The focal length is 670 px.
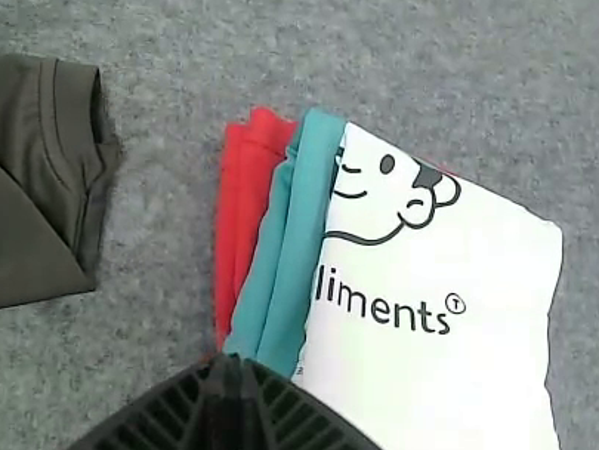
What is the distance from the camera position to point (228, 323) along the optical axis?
0.332 metres

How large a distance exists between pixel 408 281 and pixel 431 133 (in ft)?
0.455

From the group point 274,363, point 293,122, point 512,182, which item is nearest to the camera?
point 274,363

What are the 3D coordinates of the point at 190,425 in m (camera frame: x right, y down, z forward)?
(-0.019, 0.034, 0.111)

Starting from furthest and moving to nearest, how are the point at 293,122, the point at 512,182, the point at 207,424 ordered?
the point at 512,182 > the point at 293,122 > the point at 207,424

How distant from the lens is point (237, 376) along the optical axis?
5.12 inches

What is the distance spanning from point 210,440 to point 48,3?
0.319 metres

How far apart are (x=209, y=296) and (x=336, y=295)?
0.068m

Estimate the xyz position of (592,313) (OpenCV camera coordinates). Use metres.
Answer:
(0.193, 0.058, 0.444)

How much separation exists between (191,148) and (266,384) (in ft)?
0.858

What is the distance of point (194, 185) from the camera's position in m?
0.363

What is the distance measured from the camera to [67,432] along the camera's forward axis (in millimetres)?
292

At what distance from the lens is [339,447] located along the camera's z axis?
10.3 centimetres

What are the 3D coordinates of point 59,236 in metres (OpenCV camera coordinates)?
(-0.116, 0.005, 0.322)

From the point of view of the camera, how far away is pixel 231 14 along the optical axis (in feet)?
1.368

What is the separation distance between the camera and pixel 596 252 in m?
0.465

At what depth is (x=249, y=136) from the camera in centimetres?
35.9

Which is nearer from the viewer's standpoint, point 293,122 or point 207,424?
point 207,424

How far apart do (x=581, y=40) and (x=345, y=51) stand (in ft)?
0.736

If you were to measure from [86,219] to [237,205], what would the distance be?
0.251 feet

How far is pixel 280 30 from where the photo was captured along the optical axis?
16.85 inches

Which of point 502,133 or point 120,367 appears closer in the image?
point 120,367

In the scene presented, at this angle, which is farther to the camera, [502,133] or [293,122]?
[502,133]
